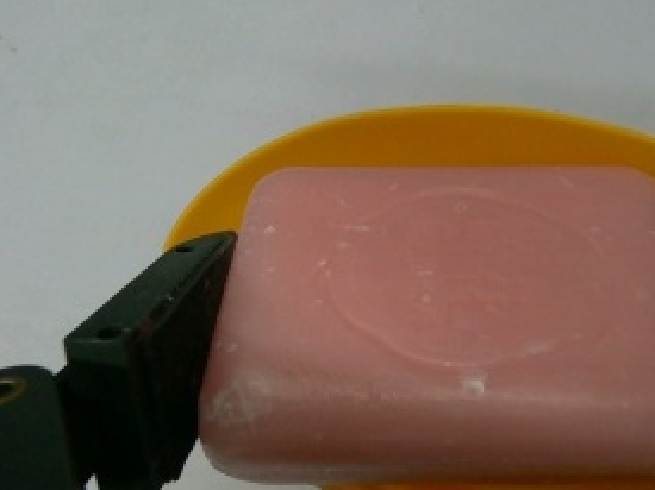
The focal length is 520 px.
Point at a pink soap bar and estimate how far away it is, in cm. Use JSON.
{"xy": [468, 334], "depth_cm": 7.1}
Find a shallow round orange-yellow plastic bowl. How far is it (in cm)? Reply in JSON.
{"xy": [429, 136], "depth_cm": 10.9}
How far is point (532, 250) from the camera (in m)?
0.078
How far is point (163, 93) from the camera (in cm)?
20.0
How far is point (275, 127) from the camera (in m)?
0.183
